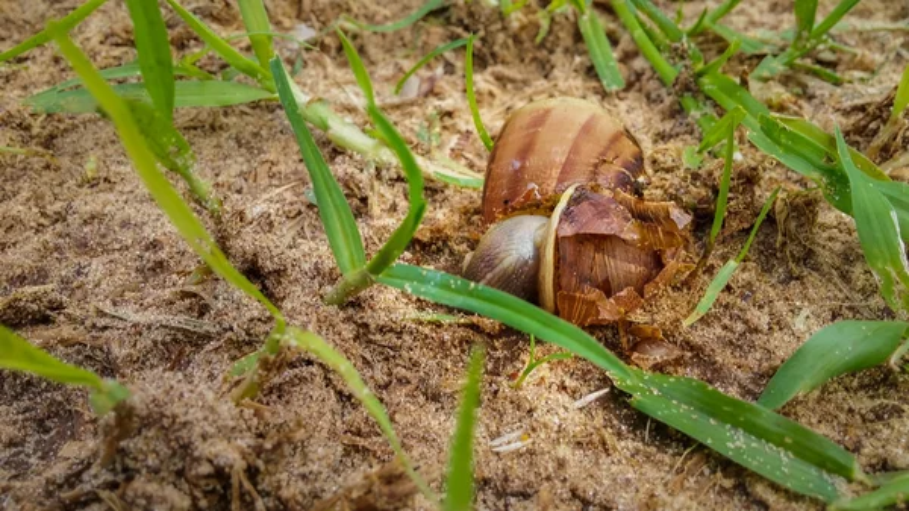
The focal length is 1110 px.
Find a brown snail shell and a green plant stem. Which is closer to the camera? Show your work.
Brown snail shell: pixel (579, 214), depth: about 18.2 cm
Green plant stem: pixel (373, 144), depth: about 21.4 cm
Depths: 18.2 < 21.4
Closer: brown snail shell
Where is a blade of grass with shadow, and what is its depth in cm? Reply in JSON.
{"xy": [652, 391], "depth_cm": 17.3}
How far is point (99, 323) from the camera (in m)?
0.180
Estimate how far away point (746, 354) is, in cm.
18.4
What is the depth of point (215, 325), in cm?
17.9
